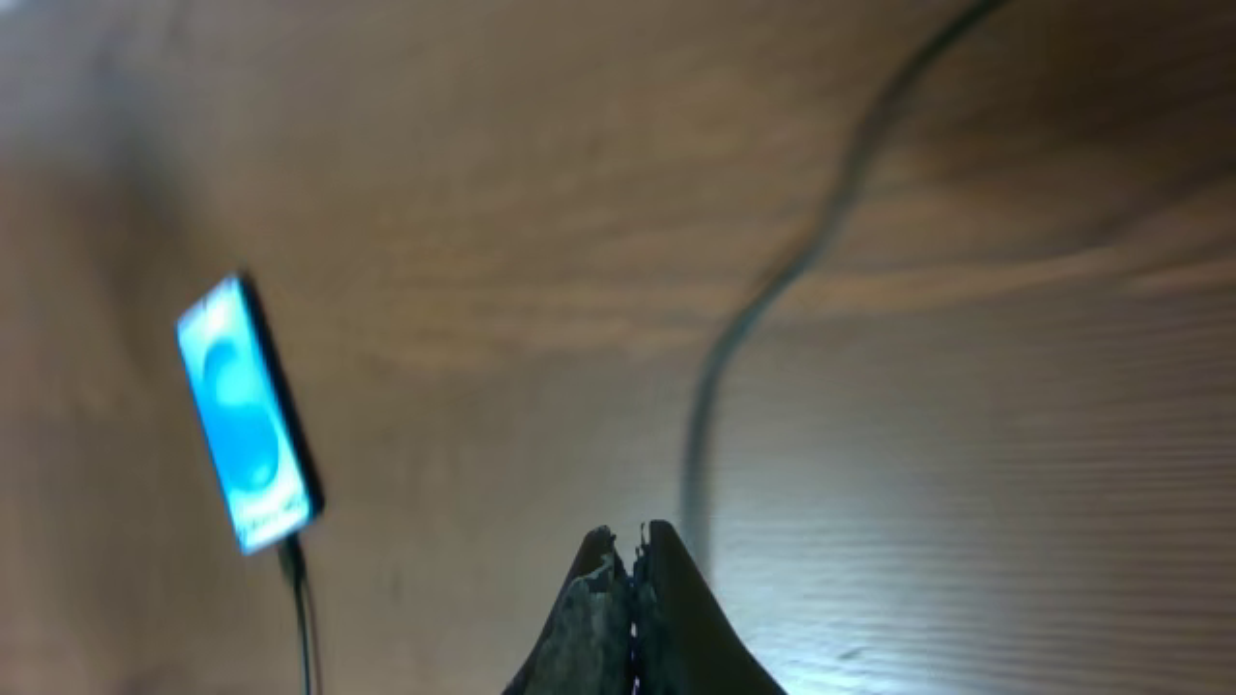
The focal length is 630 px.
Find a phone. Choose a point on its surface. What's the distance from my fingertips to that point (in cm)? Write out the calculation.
Where the fingertips would meet: at (611, 574), depth ≈ 9.5 cm
Phone: at (238, 385), depth ≈ 37.9 cm
Ahead = object depth - fingertip depth = 37.9 - 9.5 = 28.4 cm
Right of the fingertips ≈ -22.7 cm
Down from the fingertips ≈ -1.0 cm
Total distance = sqrt(ahead^2 + right^2 + down^2) = sqrt(28.4^2 + (-22.7)^2 + (-1.0)^2) = 36.4 cm
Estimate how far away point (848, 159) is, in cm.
24.5
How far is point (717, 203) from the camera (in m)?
0.266
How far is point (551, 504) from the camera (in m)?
0.299
